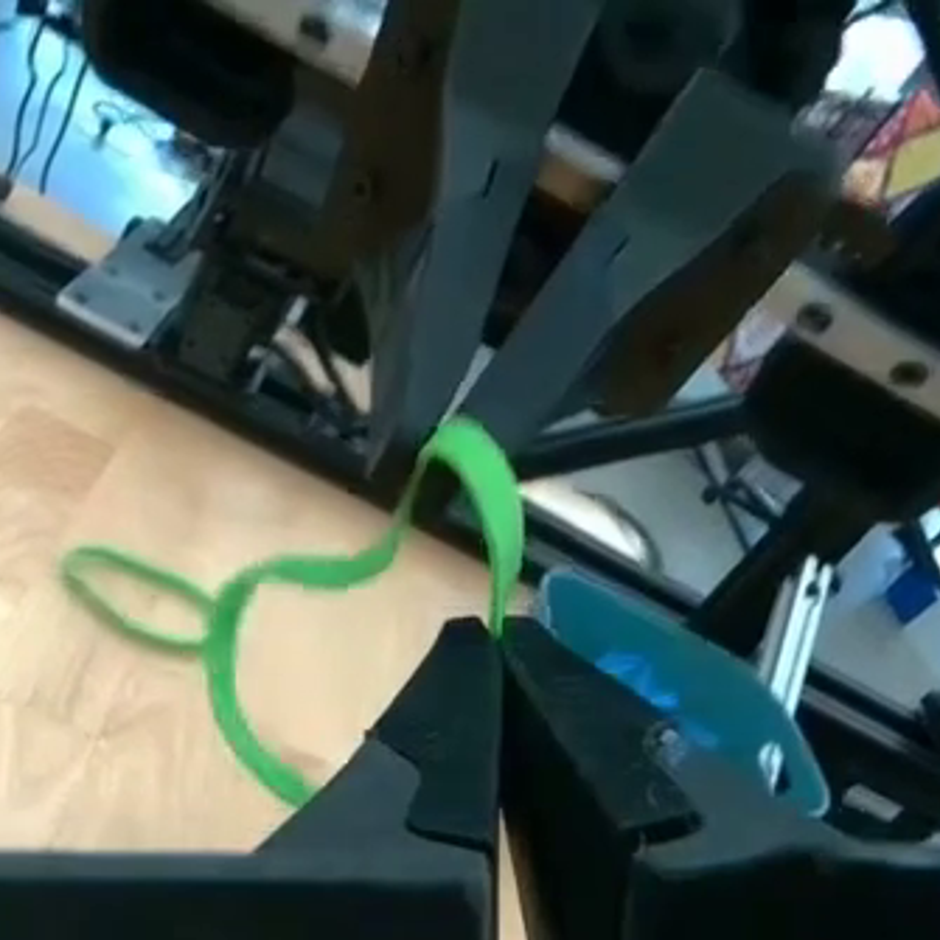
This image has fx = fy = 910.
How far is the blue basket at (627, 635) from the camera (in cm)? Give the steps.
Real span ≈ 16.3 cm
Opposite edges: (538, 587), (817, 766)
Span in pixels = √((817 - 538)² + (766 - 587)²) = 331 px
Depth = focal length × real span / span in pixels = 910 × 16.3 / 331 = 44.8 cm
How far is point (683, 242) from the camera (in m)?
0.131
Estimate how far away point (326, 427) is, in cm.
53.1
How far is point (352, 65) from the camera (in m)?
0.155
